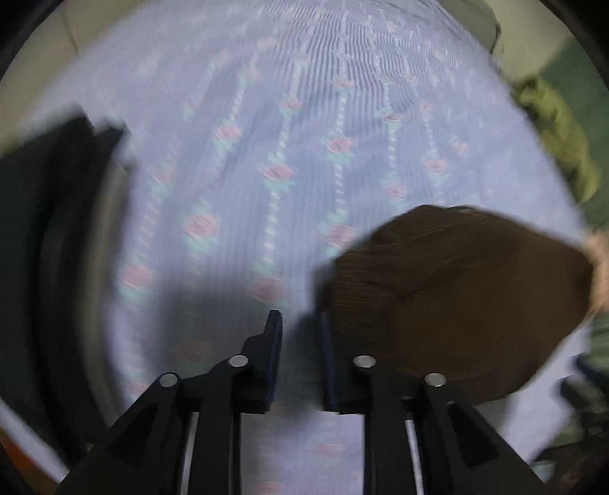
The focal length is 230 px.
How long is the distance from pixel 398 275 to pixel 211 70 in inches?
11.10

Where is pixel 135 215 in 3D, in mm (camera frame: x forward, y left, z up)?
(150, 133, 35)

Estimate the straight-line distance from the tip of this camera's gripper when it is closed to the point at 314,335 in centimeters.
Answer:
2.9

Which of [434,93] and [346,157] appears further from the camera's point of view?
[434,93]

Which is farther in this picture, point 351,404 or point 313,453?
point 313,453

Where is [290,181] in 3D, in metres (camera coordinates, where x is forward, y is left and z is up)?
(0.170, 0.009, 0.058)

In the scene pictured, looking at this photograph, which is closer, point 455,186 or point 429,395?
point 429,395

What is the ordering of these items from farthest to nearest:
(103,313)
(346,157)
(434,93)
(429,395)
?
(434,93) → (346,157) → (103,313) → (429,395)

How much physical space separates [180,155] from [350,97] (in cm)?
17.5

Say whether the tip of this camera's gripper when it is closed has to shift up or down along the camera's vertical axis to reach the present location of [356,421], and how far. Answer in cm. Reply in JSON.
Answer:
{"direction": "down", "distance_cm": 9.3}

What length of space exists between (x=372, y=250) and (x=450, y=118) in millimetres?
244

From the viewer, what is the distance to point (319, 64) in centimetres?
20.4

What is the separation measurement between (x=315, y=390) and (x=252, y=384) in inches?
3.68

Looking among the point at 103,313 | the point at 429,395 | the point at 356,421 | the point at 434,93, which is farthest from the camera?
the point at 434,93

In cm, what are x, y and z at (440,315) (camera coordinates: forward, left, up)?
(14.0, -9.7, -3.9)

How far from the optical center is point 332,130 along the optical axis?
7.26 inches

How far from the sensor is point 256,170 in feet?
0.551

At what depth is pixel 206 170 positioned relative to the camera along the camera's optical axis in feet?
0.536

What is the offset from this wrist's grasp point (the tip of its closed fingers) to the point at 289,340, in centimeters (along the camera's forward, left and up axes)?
(1.9, 0.8, -1.9)

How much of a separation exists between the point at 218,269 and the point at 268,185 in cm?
7.1

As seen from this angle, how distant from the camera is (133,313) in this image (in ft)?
0.449

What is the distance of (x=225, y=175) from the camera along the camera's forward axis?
164mm

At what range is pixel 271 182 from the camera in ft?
0.550

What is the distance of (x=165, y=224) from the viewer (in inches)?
6.00

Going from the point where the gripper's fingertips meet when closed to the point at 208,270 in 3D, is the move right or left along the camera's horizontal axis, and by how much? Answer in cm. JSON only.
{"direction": "left", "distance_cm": 6.3}

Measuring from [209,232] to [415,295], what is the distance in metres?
0.149

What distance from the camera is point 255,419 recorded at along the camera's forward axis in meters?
0.137
